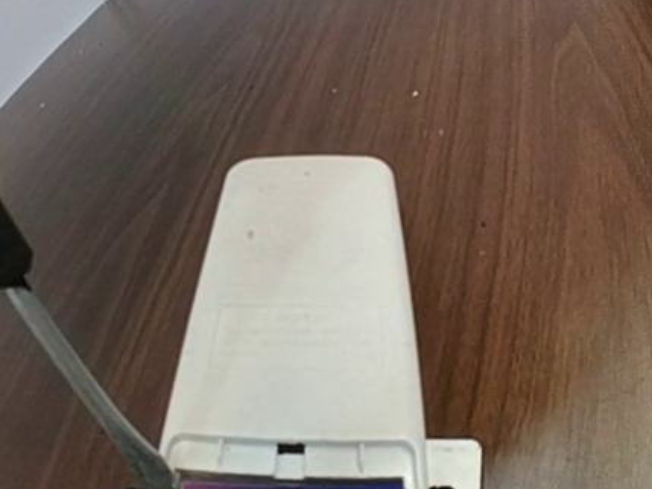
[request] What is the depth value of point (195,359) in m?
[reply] 0.107 metres
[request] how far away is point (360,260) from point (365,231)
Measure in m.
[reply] 0.011 metres
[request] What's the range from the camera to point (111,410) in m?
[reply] 0.078 metres
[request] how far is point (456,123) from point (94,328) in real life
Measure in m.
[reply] 0.160 metres
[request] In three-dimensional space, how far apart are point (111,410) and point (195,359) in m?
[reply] 0.031 metres
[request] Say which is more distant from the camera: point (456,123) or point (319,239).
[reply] Point (456,123)
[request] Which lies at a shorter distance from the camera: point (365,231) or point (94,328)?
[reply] Point (365,231)
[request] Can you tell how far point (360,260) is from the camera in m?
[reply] 0.127 metres
